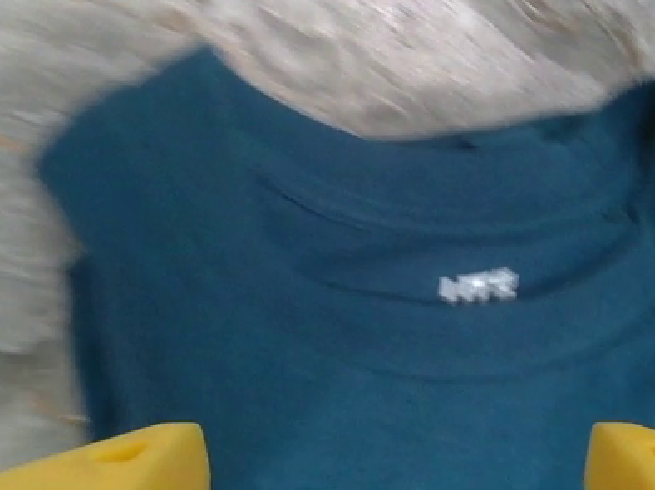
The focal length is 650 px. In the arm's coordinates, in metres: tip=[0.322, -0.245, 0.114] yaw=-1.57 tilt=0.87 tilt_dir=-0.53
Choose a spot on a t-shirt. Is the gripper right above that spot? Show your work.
T-shirt: pixel (446, 397)
Going straight down, the gripper lands at: (236, 434)
Offset right in the image: about 0.058 m
Offset up in the image: about 0.008 m
Image right, in the arm's axes = (cos(yaw), sin(yaw)) = (cos(-1.57), sin(-1.57)) = (0.001, -1.000)
Image up, in the arm's axes = (-sin(yaw), cos(yaw)) = (1.000, 0.001)
Move = offset right * image right + offset up * image up = 0.058 * (0.001, -1.000) + 0.008 * (1.000, 0.001) = (0.008, -0.058) m
Target = tip + move = (0.322, -0.245) + (0.008, -0.058) = (0.330, -0.303) m
Distance to move = sqrt(0.008^2 + (-0.058)^2) = 0.059 m
Lined up (within 0.02 m)? 0.059 >= 0.02, so no
